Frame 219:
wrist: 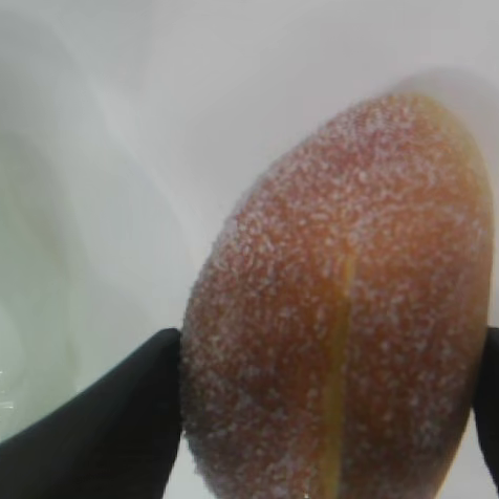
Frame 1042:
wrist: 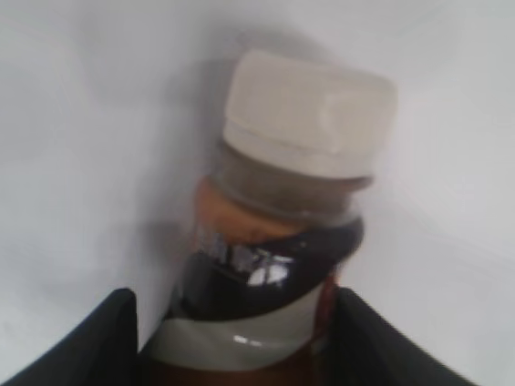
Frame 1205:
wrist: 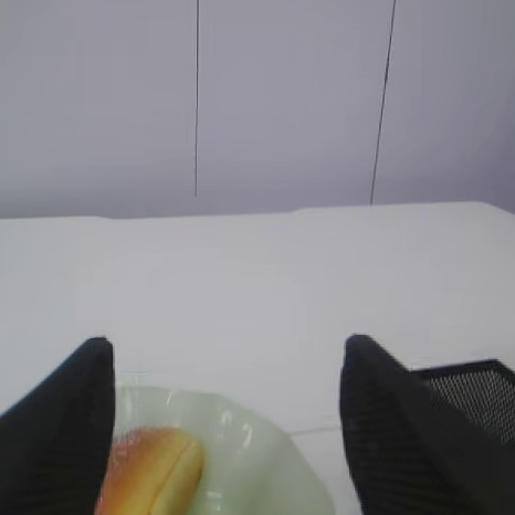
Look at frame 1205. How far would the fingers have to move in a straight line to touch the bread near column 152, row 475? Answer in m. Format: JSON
{"estimate_m": 0.239}
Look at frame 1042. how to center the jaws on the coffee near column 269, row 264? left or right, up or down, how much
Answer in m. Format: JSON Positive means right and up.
{"right_m": 0.007, "up_m": 0.029}
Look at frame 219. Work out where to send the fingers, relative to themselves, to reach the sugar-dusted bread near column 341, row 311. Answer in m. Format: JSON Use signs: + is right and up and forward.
{"right_m": 0.001, "up_m": 0.029, "forward_m": -0.025}
